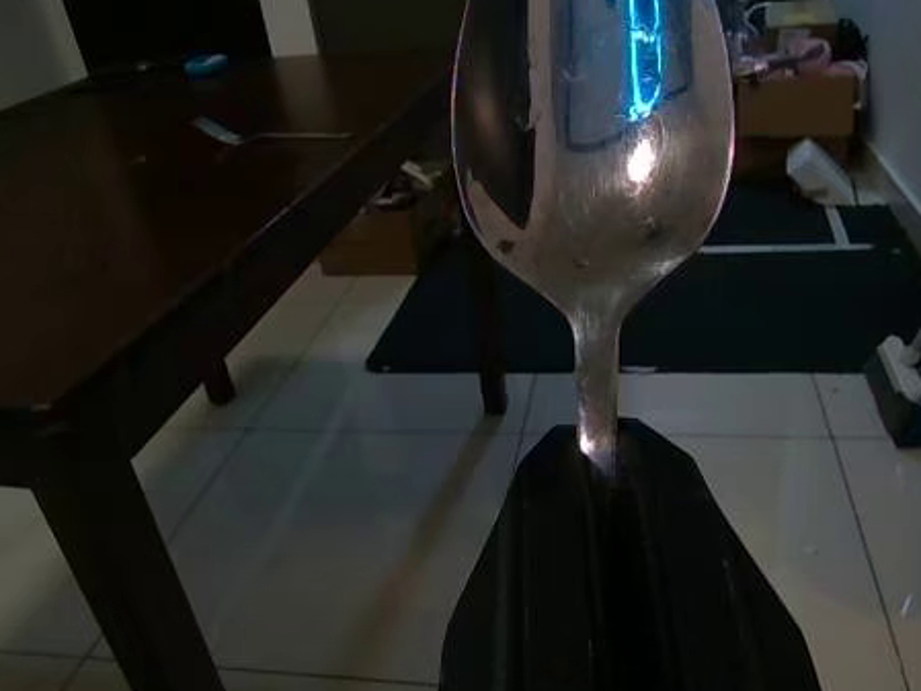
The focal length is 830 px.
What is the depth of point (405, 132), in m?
1.037
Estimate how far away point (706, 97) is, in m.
0.115
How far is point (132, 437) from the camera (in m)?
0.569
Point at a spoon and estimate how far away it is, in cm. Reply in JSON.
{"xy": [593, 62], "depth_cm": 11.1}
